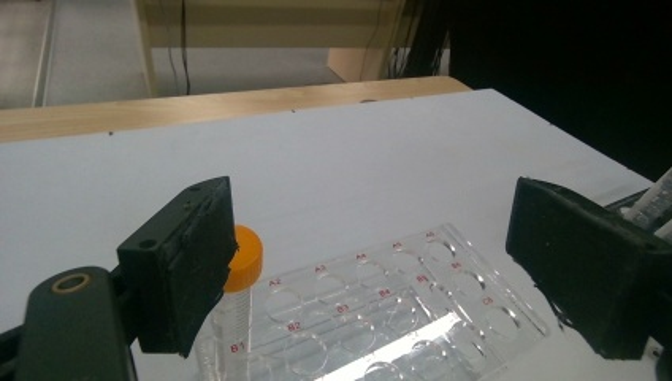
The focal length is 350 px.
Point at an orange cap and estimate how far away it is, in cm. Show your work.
Pixel: (246, 262)
Opposite edges: (240, 289), (251, 231)
Size in the image = √((251 - 240)² + (289 - 231)²) = 59 px
Actual size ≈ 1.9 cm
Distance = focal length · actual size / size in the image = 350 · 1.9 / 59 = 11.3 cm
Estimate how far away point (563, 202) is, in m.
0.07
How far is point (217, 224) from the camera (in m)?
0.09
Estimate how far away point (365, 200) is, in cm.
32.9
